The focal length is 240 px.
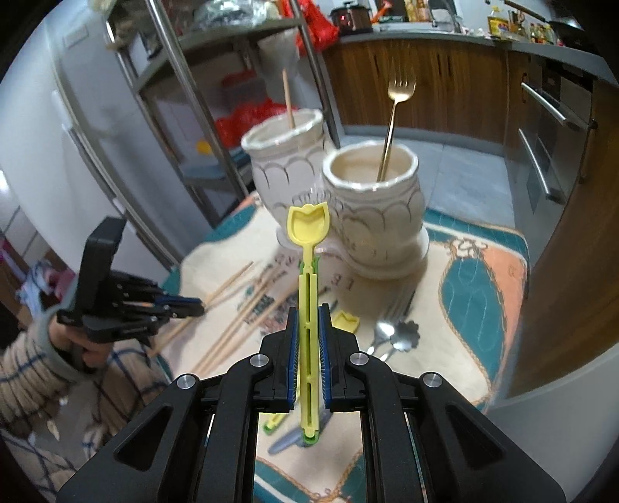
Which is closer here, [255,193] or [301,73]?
[255,193]

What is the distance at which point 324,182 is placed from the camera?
0.200m

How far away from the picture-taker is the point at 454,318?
7.61 inches

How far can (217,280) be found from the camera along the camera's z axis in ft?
1.021

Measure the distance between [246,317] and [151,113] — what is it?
32.68 inches

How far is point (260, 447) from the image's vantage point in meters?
0.161

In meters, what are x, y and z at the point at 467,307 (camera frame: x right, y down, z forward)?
(0.155, 0.051, 0.195)

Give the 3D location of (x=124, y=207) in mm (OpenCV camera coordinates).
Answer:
(-570, -147, 559)

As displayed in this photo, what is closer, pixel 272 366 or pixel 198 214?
pixel 272 366

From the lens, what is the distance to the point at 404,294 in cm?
22.8

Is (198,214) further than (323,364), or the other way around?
(198,214)

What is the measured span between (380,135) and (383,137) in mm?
31

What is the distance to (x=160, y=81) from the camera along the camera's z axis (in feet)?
1.879

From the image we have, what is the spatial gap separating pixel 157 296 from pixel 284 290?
161mm

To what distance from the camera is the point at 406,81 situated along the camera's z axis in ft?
0.551

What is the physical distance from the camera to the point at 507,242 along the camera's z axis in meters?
0.223

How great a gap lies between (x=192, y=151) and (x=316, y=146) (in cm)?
81.1

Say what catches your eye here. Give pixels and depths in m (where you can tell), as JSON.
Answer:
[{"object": "white ceramic double holder", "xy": [371, 216], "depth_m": 0.178}, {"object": "chopstick", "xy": [288, 101], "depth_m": 0.216}, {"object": "flower-ended utensil", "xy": [398, 334], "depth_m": 0.203}, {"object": "gold fork", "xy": [393, 124]}]
